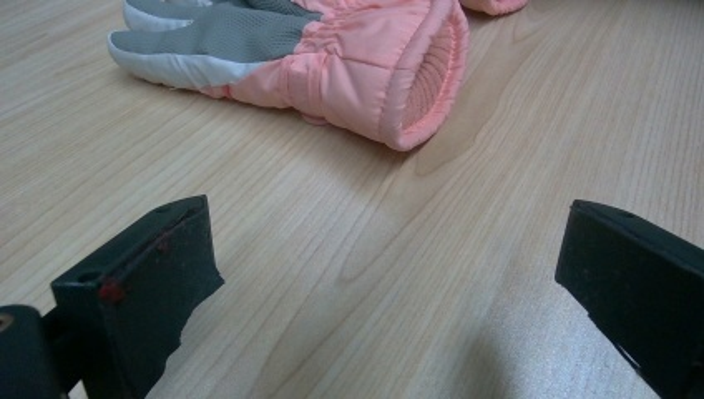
Need depth of the spot at pixel (420,103) from the camera. A rough figure will do.
Approx. 164 millimeters.

Depth to the spot at pixel (264,361), please. A rough figure will do.
Approx. 113 millimeters.

Taking depth into account, what's the distance between the spot at pixel (420,103) and the spot at pixel (264,361)? A rough figure will do.
Approx. 123 millimeters.

What distance separates the spot at pixel (633,188) from the camera? A rough figure will do.
Approx. 148 millimeters.

Camera-to-spot at pixel (357,310) range? A rough figure will do.
Approx. 122 millimeters.

